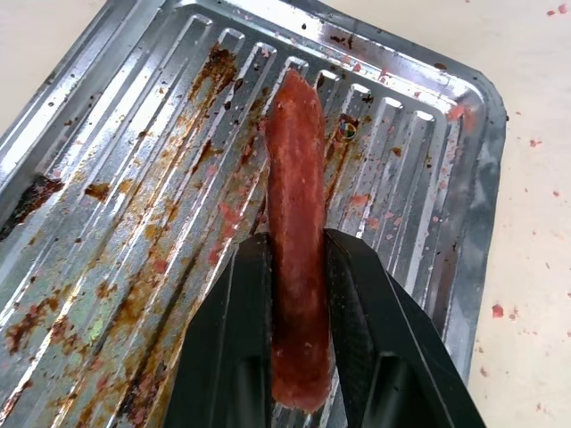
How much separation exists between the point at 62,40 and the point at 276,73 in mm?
104

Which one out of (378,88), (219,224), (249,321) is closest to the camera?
(249,321)

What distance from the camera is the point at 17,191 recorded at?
13.8 cm

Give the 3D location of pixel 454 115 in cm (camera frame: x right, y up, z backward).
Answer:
(8.9, 4.9, -17.9)

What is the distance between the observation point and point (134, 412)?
0.402 feet

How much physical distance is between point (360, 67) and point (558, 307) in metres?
0.149

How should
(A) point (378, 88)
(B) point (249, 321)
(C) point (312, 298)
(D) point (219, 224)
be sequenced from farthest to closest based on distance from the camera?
(A) point (378, 88), (D) point (219, 224), (C) point (312, 298), (B) point (249, 321)

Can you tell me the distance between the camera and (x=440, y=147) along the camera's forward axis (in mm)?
173

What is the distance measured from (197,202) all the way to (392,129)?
0.101 meters

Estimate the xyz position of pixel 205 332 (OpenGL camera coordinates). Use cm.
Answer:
(-1.3, -2.2, -6.3)

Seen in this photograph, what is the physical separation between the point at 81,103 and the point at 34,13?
6.2 centimetres

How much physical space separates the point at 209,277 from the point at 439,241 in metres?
0.101

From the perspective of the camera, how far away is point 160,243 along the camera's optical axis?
0.470ft

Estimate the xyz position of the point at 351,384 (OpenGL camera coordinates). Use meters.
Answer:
(0.014, -0.034, -0.068)

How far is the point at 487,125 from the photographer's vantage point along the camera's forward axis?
0.167 m

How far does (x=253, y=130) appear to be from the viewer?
16.6cm

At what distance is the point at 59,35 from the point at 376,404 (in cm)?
20.2

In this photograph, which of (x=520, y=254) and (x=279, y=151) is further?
(x=520, y=254)

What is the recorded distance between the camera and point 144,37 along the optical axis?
0.171 metres

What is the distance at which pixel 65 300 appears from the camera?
0.131 m

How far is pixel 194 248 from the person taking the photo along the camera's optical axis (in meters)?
0.144

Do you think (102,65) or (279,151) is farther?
(102,65)

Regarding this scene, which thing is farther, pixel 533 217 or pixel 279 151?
pixel 533 217
